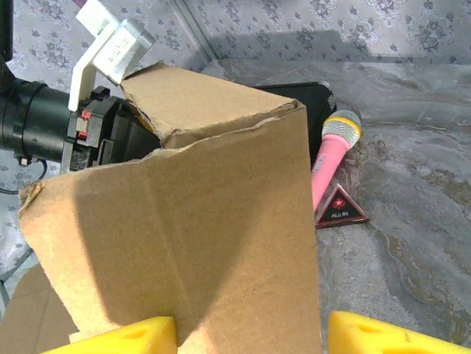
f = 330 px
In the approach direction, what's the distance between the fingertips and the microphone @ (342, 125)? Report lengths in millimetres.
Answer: 368 millimetres
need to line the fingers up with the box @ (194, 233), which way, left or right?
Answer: Left
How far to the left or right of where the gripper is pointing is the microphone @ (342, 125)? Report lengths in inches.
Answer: 5 inches right
